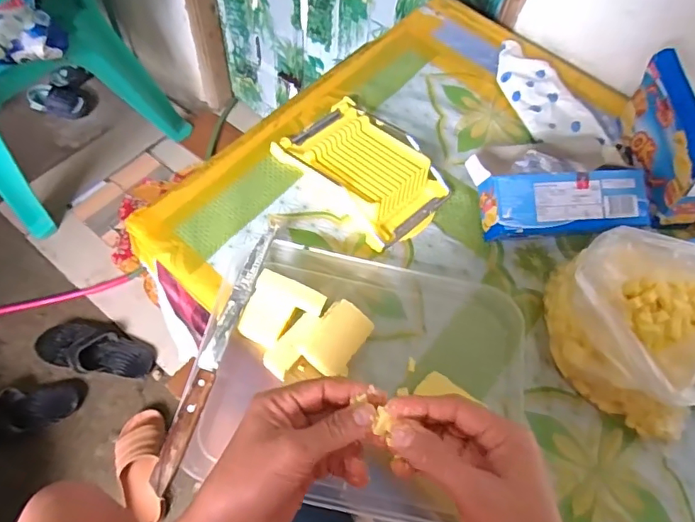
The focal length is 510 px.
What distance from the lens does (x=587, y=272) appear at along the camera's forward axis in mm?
418

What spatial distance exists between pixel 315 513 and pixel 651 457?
0.33 meters

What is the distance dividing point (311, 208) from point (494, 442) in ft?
1.18

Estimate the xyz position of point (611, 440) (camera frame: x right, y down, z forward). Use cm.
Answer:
(25.3, 17.2, 48.9)

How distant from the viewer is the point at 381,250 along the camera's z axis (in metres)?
0.57

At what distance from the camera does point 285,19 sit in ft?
4.05

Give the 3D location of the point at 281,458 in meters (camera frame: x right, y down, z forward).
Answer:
(-0.039, 0.117, 0.302)

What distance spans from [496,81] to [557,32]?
5.73 inches

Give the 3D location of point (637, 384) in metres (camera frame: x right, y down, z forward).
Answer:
(0.236, 0.100, 0.414)

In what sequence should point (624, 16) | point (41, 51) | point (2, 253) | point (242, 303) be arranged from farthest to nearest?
1. point (2, 253)
2. point (41, 51)
3. point (624, 16)
4. point (242, 303)

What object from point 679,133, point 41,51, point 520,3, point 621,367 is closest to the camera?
point 621,367

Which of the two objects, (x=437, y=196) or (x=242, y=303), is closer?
(x=242, y=303)

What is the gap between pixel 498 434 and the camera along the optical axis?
0.993 ft

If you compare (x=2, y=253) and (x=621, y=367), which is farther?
(x=2, y=253)

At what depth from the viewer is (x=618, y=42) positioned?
27.83 inches

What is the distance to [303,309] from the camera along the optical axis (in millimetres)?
507

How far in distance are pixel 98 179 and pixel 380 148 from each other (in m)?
1.18

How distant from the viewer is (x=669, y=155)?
0.59m

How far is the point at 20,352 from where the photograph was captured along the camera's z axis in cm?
125.2

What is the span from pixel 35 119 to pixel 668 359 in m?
1.78

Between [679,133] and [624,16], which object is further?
[624,16]

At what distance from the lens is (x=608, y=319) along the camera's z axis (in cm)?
41.3

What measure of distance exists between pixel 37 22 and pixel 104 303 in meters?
0.65
